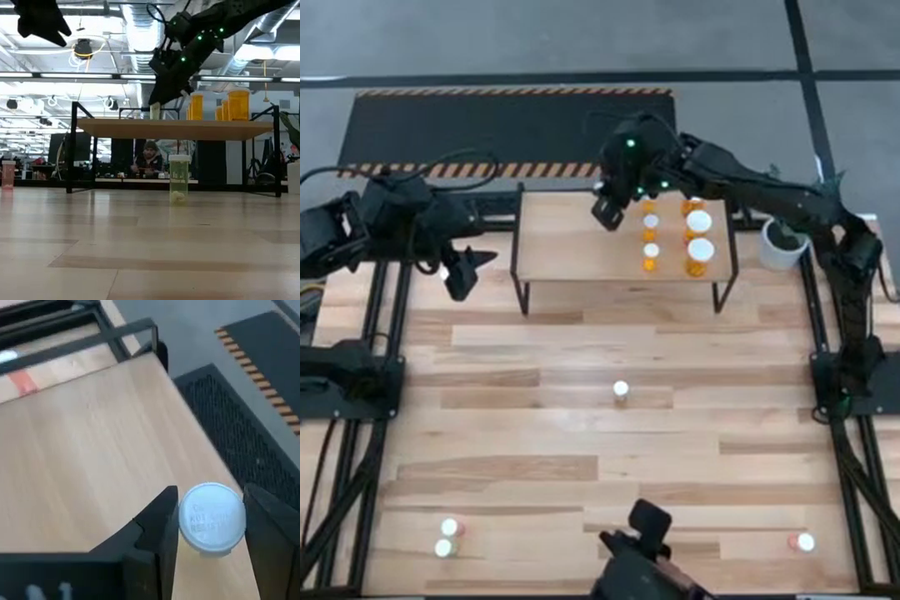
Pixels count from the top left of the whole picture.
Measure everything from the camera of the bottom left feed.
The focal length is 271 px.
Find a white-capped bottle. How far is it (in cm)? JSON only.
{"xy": [213, 517], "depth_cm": 9.7}
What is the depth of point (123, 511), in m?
0.173
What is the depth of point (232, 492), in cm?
10.2
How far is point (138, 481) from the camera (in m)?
0.183
